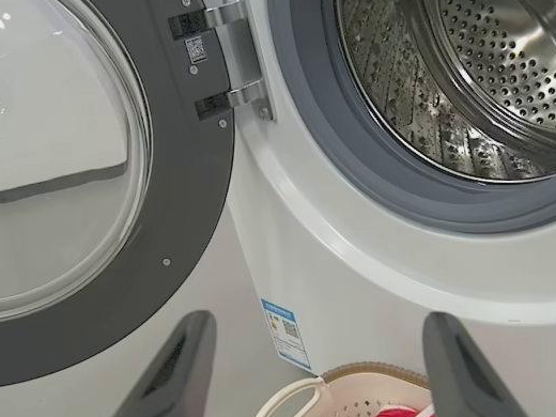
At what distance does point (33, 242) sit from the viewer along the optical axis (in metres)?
0.448

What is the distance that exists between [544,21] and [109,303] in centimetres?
59.0

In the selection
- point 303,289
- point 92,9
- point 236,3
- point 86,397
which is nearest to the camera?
point 92,9

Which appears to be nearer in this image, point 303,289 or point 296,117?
point 296,117

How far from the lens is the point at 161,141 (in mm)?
476

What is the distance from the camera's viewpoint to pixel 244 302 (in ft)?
3.004

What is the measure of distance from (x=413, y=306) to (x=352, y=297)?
8.0cm

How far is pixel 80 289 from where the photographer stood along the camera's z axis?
48.0 centimetres

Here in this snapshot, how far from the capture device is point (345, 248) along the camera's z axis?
21.14 inches

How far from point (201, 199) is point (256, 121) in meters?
0.101

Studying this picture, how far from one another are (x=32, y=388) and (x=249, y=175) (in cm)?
54.9

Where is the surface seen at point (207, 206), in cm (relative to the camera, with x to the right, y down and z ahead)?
(-7.0, -0.1, 52.2)

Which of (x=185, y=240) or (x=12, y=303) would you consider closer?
(x=12, y=303)

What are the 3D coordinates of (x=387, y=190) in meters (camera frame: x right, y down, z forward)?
(0.098, -0.015, 0.477)

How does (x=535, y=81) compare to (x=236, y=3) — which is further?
(x=535, y=81)

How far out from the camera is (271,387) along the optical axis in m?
0.725

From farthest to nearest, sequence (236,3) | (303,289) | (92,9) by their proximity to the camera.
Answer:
(303,289) → (236,3) → (92,9)

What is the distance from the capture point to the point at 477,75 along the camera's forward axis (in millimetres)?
690

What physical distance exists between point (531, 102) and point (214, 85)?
0.422 metres

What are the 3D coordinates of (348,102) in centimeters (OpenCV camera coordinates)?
(6.6, -10.2, 51.5)

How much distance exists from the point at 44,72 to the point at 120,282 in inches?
7.72

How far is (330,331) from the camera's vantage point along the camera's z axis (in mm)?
620

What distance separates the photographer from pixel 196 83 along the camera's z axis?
1.585 feet
